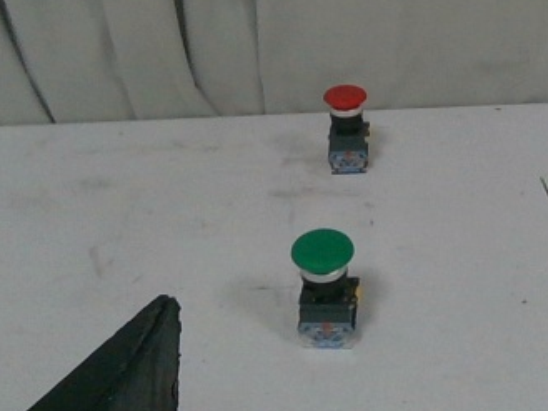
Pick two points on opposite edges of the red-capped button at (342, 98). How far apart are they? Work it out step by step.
Real size ~ 3.6 cm
Edge pixels: (323, 98), (365, 98)
Size in the image = 365 - 323 = 42 px
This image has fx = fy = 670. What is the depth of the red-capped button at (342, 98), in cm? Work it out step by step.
Distance from the camera = focal length * real size / size in the image = 670 * 3.6 / 42 = 57.4 cm
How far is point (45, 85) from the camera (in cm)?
68.2
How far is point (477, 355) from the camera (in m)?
0.426
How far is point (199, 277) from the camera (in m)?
0.499
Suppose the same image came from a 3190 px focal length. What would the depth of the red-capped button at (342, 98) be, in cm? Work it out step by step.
Distance from the camera = focal length * real size / size in the image = 3190 * 3.6 / 42 = 273.4 cm
